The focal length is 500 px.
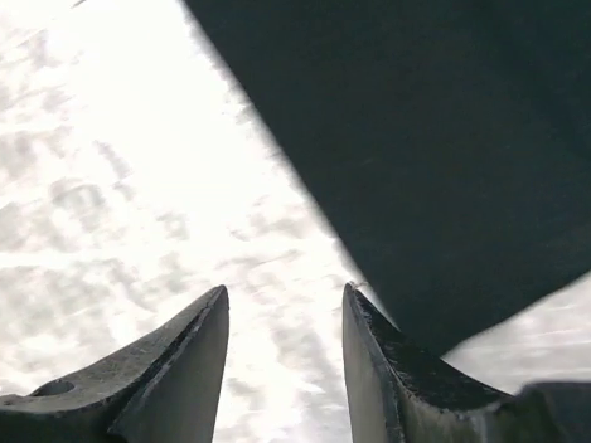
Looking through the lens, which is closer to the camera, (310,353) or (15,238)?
(310,353)

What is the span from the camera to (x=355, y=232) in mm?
260

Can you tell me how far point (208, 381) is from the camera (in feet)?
0.397

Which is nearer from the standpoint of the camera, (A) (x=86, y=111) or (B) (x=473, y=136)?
(B) (x=473, y=136)

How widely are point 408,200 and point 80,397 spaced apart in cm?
20.7

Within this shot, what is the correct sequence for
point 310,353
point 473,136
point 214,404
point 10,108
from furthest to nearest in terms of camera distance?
point 10,108, point 310,353, point 473,136, point 214,404

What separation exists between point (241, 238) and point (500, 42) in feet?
0.537

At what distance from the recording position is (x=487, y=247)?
0.248 m

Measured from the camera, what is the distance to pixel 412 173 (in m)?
0.252

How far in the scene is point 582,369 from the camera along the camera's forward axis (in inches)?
9.63

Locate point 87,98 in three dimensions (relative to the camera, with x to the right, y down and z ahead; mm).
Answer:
(-118, -70, 284)

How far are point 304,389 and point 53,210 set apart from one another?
0.588ft

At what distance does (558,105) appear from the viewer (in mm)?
236

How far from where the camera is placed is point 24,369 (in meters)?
0.303

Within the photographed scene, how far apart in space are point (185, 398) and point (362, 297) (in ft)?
0.190

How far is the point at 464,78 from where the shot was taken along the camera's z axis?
244mm

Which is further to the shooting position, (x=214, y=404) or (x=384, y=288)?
(x=384, y=288)

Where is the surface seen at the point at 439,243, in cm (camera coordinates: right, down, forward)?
(7.3, 1.1, 25.3)

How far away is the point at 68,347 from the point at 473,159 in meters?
0.255

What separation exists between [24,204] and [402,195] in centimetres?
22.1

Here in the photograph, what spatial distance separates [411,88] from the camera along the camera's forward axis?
0.249m

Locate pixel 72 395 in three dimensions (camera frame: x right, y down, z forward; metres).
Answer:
(-0.033, 0.026, 0.072)

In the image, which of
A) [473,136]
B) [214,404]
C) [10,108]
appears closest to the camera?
[214,404]
